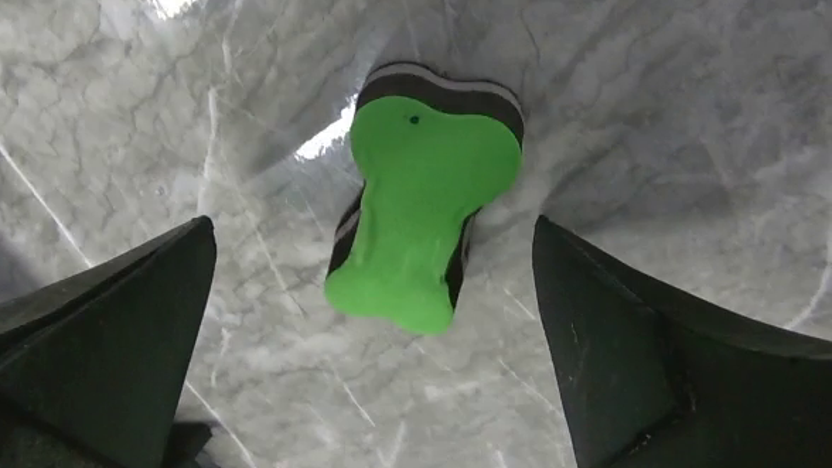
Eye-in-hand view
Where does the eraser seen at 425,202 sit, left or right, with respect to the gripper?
Right

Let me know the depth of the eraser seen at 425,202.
Approximately 129mm

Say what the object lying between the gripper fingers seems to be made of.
Layered foam, by the look of it

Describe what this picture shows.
A bone-shaped object with a green top and dark, grey-striped sides lies on a grey marbled surface between two dark gripper fingers.

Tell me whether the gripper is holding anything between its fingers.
No, the fingers aren't gripping anything.

